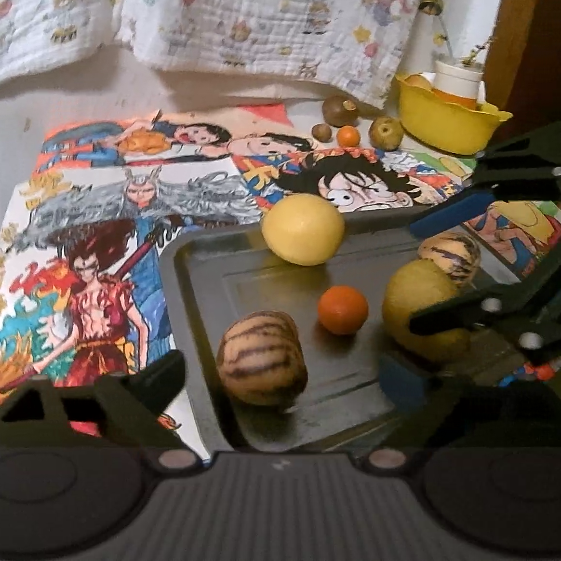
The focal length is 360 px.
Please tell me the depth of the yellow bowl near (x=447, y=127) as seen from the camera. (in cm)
49.9 cm.

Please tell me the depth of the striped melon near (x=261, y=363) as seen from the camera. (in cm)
16.0 cm.

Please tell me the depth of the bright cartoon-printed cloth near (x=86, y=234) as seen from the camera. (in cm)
26.7 cm.

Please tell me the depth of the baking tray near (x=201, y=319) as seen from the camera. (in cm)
23.5 cm.

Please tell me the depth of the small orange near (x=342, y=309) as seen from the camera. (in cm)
22.8 cm.

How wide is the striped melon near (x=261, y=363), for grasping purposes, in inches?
Looks like 1.7 in.

